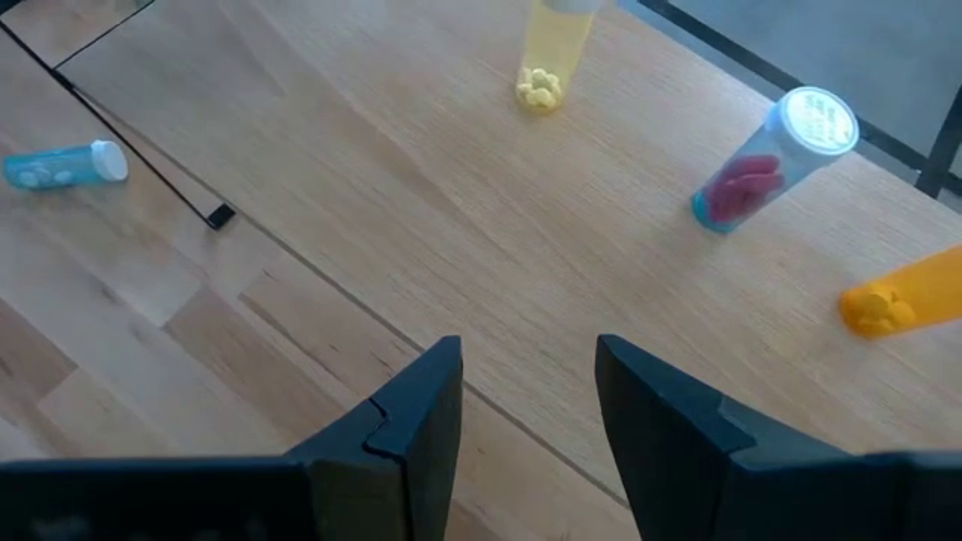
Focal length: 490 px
Reading the image from right to left, which do you come to first, the yellow bottle located at x=544, y=60 or the orange bottle located at x=910, y=293? Answer in JSON.
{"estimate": "the orange bottle"}
Is the list [the yellow bottle located at x=544, y=60, the orange bottle located at x=910, y=293] already sorted by image x from largest to smallest, with x growing rightward? Answer in JSON.
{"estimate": "no"}
With y pointing up, when moving the mouse from the yellow bottle located at x=544, y=60 to the orange bottle located at x=910, y=293, is the vertical offset positive or negative? Answer in JSON.
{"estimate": "negative"}
